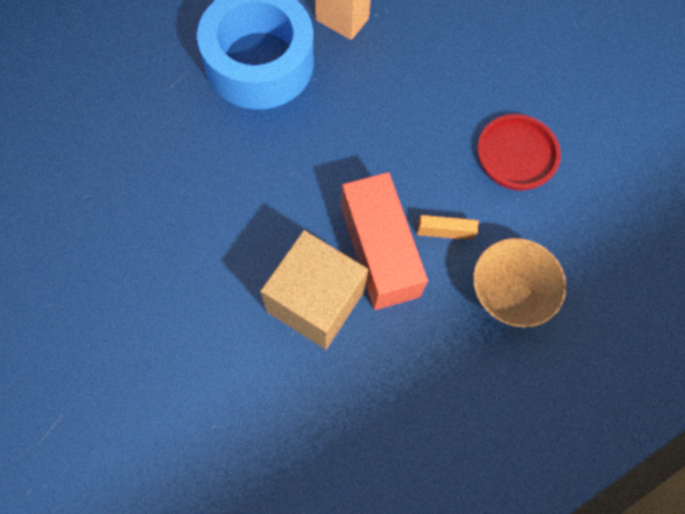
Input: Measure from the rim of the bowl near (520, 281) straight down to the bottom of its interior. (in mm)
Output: about 38mm
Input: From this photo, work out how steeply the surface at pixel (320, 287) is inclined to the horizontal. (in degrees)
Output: about 0°
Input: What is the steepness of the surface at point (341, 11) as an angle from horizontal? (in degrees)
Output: about 90°
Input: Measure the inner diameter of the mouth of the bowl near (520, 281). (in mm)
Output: about 79mm
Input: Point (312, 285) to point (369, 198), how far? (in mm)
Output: about 103mm
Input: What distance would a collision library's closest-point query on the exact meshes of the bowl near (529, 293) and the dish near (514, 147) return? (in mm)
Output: about 74mm
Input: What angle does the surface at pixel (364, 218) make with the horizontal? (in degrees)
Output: about 0°
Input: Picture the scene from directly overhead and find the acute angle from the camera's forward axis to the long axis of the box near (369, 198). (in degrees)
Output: about 21°
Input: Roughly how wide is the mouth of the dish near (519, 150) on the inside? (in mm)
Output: about 74mm
